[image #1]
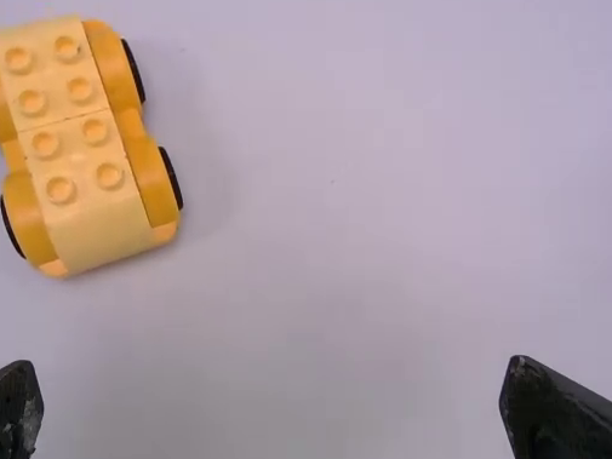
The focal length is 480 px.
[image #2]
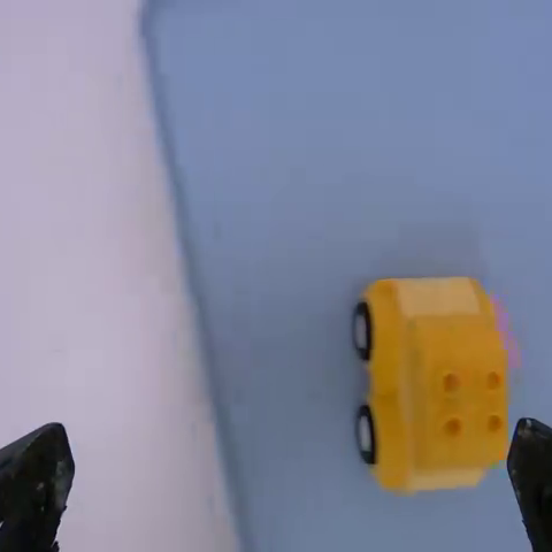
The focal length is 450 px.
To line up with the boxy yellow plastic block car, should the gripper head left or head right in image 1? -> left
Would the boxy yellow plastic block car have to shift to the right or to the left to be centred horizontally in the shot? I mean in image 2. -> left
